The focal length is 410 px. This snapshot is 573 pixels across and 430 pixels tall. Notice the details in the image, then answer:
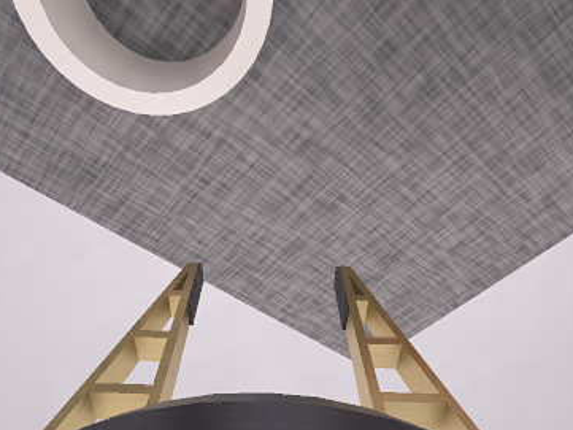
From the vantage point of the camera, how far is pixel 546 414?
1.909 meters

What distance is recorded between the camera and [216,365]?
148.8 cm

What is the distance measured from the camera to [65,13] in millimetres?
163

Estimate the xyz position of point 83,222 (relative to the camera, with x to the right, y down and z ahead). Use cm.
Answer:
(-55.0, 2.2, 107.2)

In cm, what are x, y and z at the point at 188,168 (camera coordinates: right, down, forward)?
(-6.0, -2.8, 24.3)

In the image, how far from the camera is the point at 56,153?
228mm

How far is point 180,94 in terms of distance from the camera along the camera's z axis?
16.9cm

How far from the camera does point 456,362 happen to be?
1608 mm

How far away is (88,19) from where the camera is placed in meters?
0.182

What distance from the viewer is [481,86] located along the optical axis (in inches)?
9.17

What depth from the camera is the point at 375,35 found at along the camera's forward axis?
0.692 ft

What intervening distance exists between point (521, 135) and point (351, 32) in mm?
125

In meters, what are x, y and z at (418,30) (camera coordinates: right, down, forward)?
(0.066, -0.093, 0.212)
